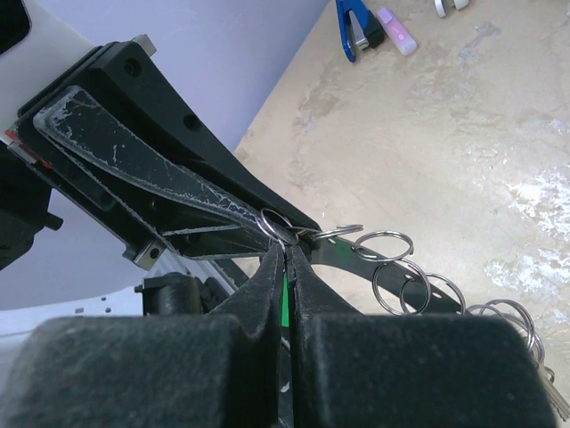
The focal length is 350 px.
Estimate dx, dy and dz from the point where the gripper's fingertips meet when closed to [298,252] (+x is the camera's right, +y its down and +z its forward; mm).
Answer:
(4, -3, -16)

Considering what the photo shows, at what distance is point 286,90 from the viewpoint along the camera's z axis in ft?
2.202

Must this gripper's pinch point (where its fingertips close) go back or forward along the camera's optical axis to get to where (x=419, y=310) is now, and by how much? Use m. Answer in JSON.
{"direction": "back", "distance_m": 0.023}

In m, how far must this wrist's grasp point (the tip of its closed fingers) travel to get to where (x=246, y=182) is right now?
0.039

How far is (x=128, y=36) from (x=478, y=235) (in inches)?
22.36

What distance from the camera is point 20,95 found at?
0.453ft

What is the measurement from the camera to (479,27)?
456mm

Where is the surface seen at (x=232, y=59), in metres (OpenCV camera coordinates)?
(-0.108, -0.297, 0.648)

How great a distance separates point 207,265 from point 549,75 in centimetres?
54.7

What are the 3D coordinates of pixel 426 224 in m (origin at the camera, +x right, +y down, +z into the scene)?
(0.156, 0.006, 0.403)

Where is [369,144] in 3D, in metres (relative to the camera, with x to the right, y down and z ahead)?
(0.111, -0.105, 0.497)

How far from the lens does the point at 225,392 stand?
1.35 inches

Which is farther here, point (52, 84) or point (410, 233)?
point (410, 233)

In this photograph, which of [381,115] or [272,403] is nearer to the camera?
[272,403]

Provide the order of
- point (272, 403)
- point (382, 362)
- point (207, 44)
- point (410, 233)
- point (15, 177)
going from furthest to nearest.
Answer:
point (207, 44)
point (410, 233)
point (15, 177)
point (272, 403)
point (382, 362)

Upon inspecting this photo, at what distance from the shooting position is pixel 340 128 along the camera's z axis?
544 millimetres

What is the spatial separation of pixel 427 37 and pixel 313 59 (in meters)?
0.221

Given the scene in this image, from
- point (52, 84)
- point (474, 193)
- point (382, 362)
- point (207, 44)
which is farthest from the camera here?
point (207, 44)

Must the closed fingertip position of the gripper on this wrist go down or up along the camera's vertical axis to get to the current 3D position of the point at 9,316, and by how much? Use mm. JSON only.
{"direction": "down", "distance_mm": 87}

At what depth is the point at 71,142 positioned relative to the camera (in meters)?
0.131

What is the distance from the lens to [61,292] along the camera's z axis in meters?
0.636

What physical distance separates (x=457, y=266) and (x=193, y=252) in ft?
0.942

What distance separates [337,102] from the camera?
0.570m

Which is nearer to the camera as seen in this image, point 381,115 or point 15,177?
point 15,177

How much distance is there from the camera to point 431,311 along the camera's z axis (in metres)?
0.126

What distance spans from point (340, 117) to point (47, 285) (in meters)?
0.587

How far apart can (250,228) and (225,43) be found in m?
0.579
